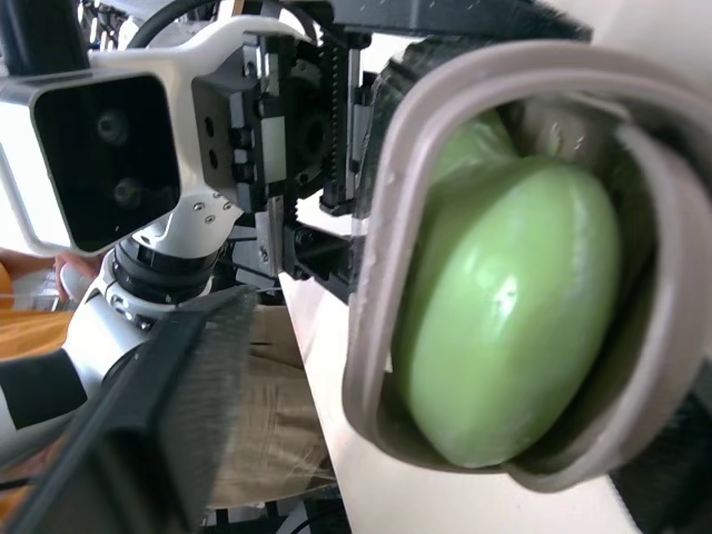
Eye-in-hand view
- farther item, pixel (30, 88) vs pixel (227, 128): pixel (227, 128)
- distance from camera to pixel (444, 40): 3 inches
- true distance pixel (444, 40) to pixel (87, 119): 3 inches
- farthest of pixel (138, 299) and pixel (404, 190): pixel (138, 299)
- pixel (7, 365) vs pixel (87, 119) farther: pixel (7, 365)
- est. distance pixel (30, 88) to pixel (404, 190): 3 inches
- Euclidean distance pixel (138, 299) to pixel (227, 128): 6 inches
